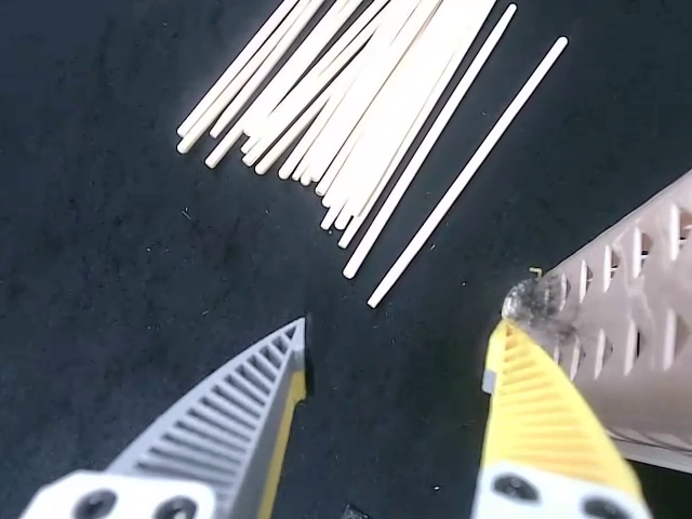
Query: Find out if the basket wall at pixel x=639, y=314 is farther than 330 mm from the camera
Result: no
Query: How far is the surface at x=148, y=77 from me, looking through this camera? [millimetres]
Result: roughly 275 mm
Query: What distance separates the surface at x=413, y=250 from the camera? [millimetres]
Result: roughly 248 mm
